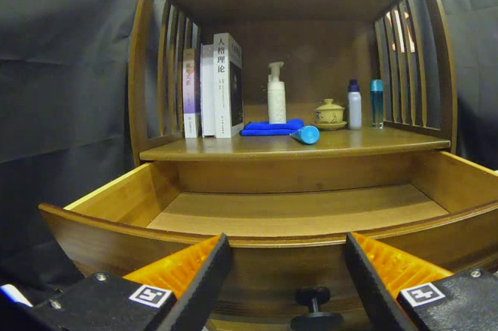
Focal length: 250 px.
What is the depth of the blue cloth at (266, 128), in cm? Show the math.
True size ≈ 14.3 cm
Opposite edges: (241, 131), (303, 126)
Apparent size = sqrt((303 - 241)^2 + (131 - 126)^2) = 62 px
Depth = focal length * true size / apparent size = 250 * 14.3 / 62 = 57.7 cm
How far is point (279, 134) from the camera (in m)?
0.545
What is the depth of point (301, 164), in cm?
45.0
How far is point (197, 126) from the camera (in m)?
0.555
